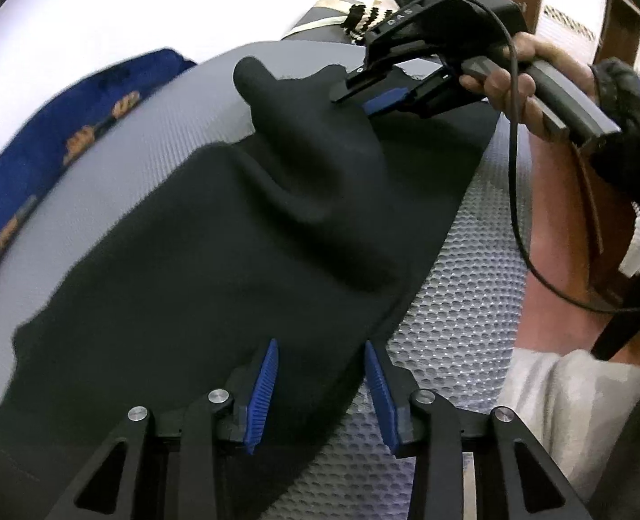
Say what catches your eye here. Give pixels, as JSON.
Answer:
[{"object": "black cable", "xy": [512, 184]}]

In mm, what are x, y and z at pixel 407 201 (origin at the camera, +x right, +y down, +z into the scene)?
(59, -40, 177)

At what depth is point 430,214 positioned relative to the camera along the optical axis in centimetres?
17.1

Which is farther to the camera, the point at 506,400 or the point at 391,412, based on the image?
the point at 506,400

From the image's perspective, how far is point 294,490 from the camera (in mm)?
94

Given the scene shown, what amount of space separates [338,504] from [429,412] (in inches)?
3.01

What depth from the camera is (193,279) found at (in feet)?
0.478

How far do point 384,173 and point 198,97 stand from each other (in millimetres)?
296

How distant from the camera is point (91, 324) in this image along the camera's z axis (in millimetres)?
129

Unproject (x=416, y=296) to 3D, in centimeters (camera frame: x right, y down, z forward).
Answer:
(5.3, 2.0, 14.4)

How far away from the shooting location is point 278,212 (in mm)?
160

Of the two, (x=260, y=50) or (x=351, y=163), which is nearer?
(x=351, y=163)

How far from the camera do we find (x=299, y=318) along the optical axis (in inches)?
5.21

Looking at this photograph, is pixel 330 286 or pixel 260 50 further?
pixel 260 50

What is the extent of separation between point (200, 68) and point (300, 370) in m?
0.551

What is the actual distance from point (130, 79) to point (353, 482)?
55.7 cm

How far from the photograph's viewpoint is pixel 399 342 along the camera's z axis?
131 mm

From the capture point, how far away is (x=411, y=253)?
0.154 meters
